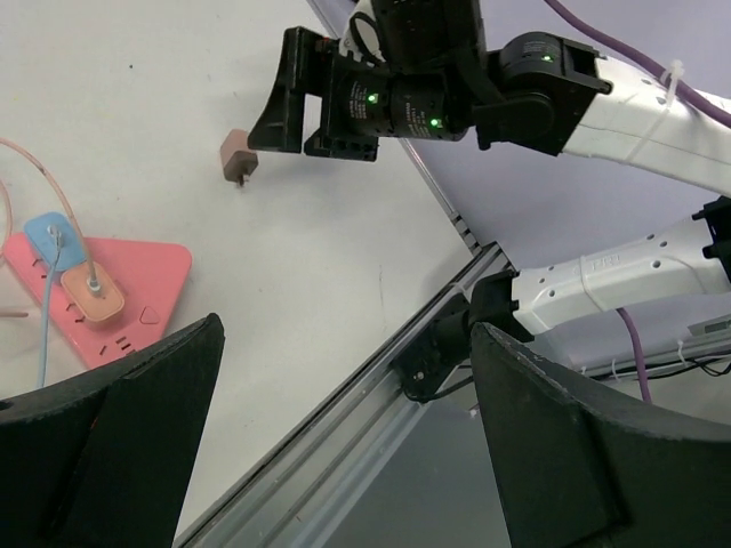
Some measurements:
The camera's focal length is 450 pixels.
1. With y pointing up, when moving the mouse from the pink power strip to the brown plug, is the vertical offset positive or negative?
positive
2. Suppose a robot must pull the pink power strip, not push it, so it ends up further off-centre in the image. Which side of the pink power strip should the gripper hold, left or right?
left
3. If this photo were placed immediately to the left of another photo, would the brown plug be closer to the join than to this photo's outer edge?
no
